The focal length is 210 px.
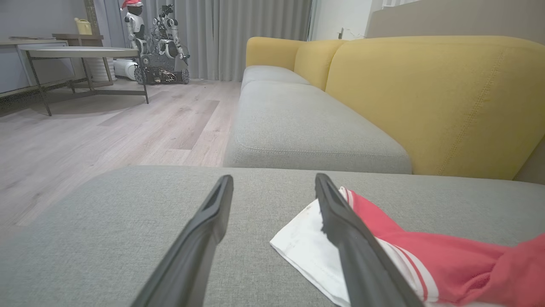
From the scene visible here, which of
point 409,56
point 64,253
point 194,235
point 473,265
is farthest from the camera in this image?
point 409,56

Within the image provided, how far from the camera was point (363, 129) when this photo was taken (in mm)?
697

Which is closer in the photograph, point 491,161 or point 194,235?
point 194,235

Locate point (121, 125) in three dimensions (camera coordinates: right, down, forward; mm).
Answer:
(-1069, -265, 1447)

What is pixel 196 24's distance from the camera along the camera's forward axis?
3.06m

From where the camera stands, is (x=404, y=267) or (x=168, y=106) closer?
(x=404, y=267)

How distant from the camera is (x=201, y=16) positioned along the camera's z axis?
3022 millimetres

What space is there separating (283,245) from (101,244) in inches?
7.89

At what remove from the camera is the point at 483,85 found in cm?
48.8

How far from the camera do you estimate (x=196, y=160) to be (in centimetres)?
111.2

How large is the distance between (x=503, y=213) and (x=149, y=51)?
3.73m

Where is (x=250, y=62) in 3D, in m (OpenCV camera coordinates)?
(-0.286, -1.297, 2.681)

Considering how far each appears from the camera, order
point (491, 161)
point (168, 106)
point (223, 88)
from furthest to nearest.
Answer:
1. point (223, 88)
2. point (168, 106)
3. point (491, 161)

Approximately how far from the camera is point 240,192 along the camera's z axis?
0.32 metres

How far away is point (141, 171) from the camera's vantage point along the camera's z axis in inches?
14.61

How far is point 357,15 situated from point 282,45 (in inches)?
40.89

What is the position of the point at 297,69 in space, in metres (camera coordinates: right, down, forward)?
(0.288, -1.068, 2.372)

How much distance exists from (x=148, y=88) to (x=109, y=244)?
2.89m

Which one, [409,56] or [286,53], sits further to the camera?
[286,53]

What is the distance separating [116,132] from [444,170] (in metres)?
1.70

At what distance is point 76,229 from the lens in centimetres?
23.9

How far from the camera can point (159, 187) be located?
1.058 ft

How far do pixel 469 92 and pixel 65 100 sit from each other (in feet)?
9.17
